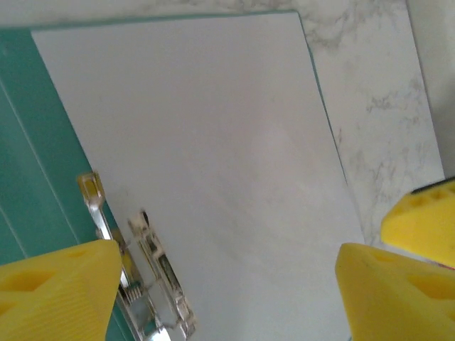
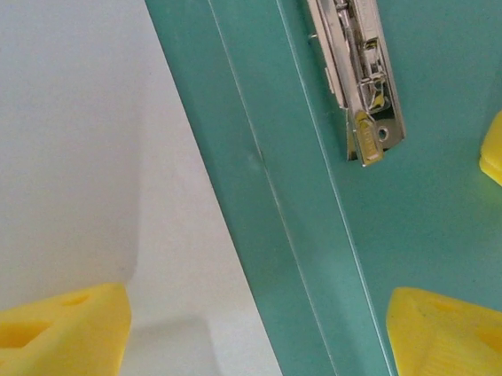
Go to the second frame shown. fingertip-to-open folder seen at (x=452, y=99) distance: 11.2 cm
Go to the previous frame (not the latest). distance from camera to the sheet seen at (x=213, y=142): 18.5 cm
